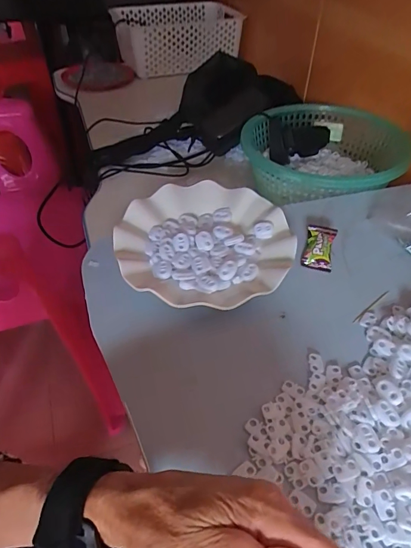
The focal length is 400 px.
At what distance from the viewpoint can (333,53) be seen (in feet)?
2.479

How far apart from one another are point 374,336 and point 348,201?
0.705 feet

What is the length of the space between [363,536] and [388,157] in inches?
20.92

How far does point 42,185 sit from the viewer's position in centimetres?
102.3

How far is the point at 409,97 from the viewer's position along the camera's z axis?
0.759m

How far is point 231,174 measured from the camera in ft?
2.278

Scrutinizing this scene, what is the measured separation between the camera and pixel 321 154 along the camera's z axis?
2.216 ft

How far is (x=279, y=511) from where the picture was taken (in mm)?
184

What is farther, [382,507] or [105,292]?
[105,292]

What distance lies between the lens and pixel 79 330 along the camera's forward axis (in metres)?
0.744

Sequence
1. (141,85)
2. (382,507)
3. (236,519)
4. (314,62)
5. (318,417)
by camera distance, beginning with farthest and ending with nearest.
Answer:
(141,85), (314,62), (318,417), (382,507), (236,519)

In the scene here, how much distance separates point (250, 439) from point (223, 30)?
93.0 cm

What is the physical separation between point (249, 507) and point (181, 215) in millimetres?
334

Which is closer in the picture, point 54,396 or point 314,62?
point 314,62

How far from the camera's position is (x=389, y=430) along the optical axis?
0.295 meters

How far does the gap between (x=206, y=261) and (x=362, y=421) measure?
199 mm

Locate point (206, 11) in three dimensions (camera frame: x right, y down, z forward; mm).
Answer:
(1, -653, 1037)

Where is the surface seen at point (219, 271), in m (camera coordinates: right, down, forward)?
(0.013, -0.002, 0.385)

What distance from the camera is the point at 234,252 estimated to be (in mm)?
413

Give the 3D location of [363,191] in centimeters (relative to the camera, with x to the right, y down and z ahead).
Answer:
(20.3, -10.6, 52.2)

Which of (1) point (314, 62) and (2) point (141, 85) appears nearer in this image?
(1) point (314, 62)

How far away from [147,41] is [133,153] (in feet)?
1.142

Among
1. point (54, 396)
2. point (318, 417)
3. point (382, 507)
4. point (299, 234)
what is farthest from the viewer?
point (54, 396)
